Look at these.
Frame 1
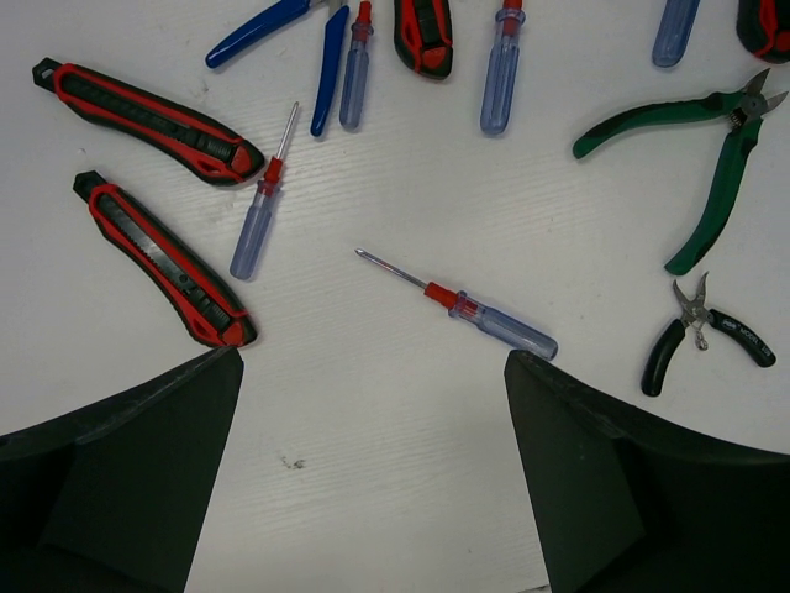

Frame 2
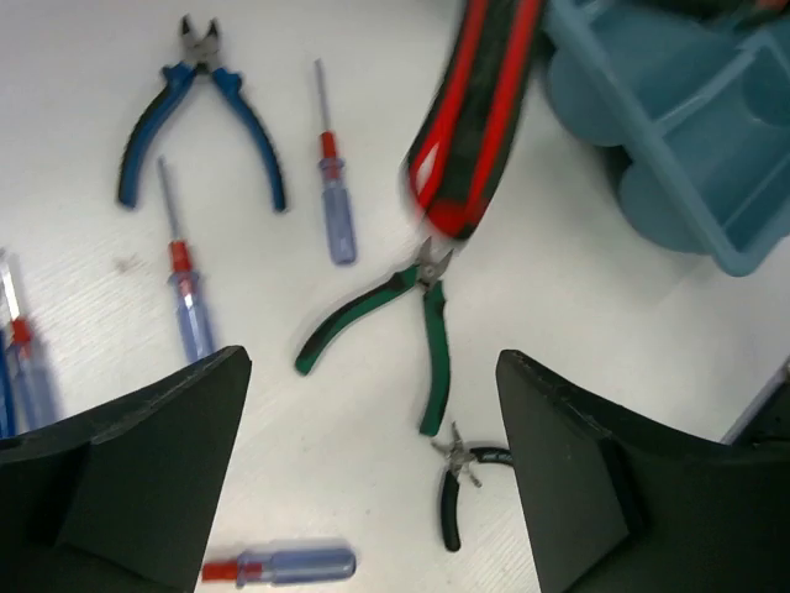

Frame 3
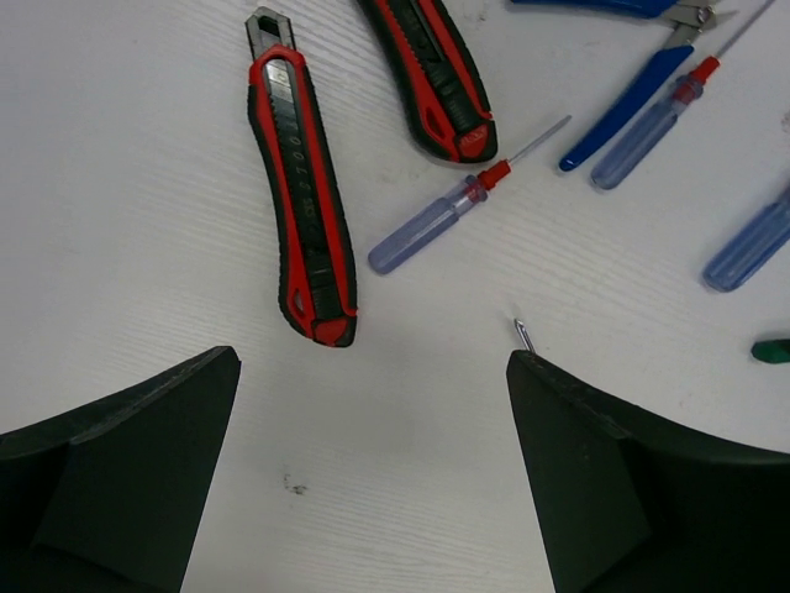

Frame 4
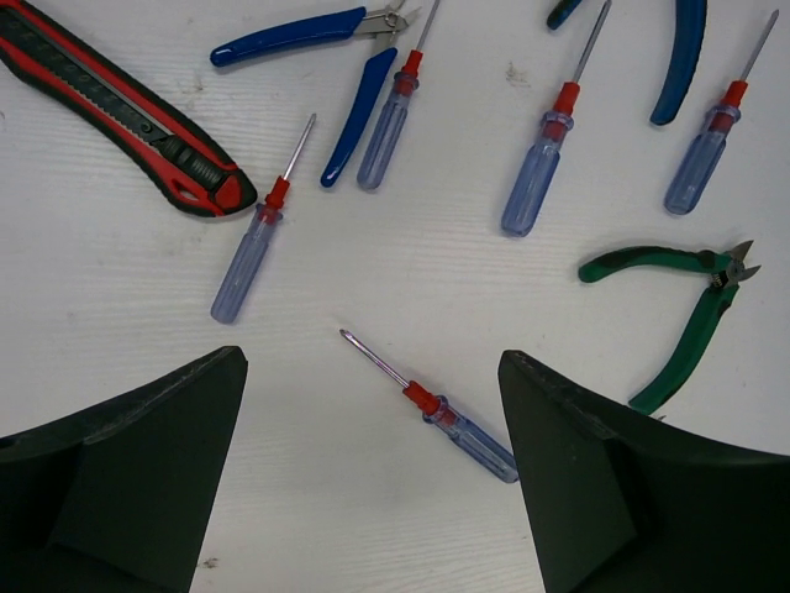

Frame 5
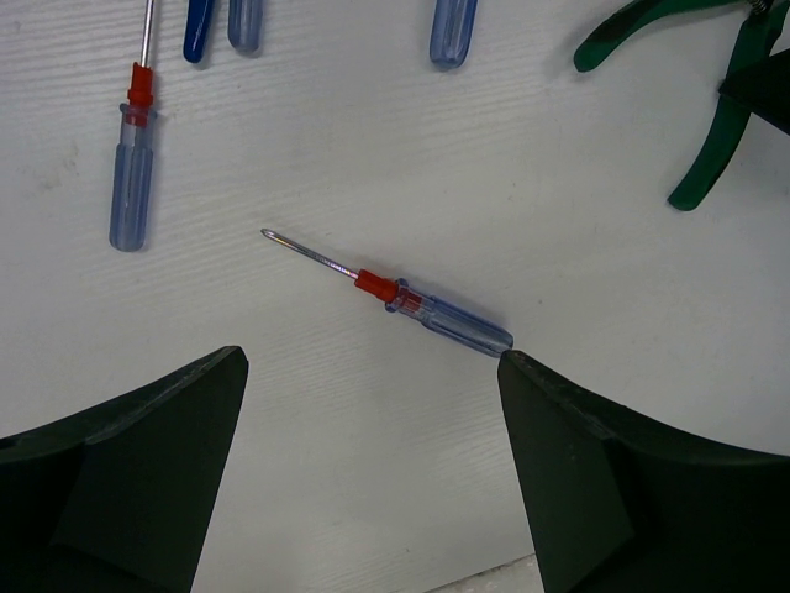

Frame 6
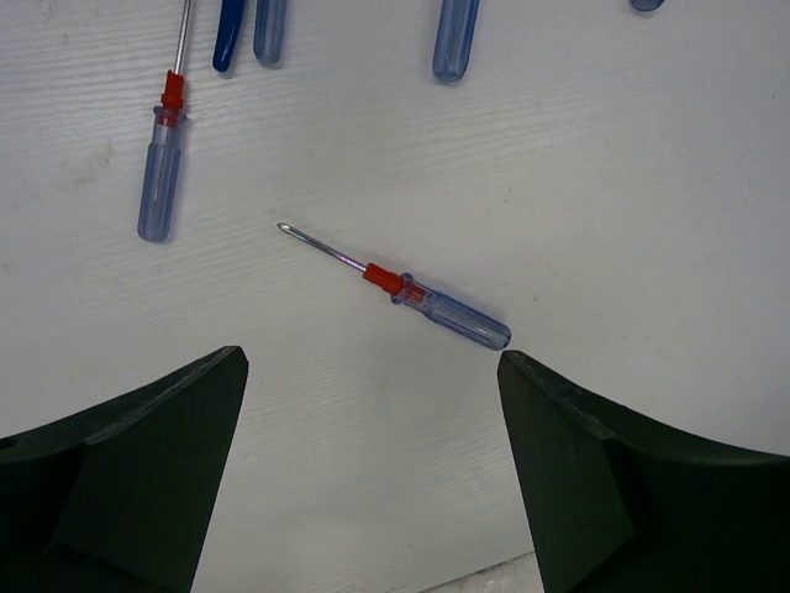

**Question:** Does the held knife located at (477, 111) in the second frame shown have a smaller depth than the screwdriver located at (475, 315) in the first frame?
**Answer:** yep

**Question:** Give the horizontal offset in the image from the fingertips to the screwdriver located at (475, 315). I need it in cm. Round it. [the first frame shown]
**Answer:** 6 to the right

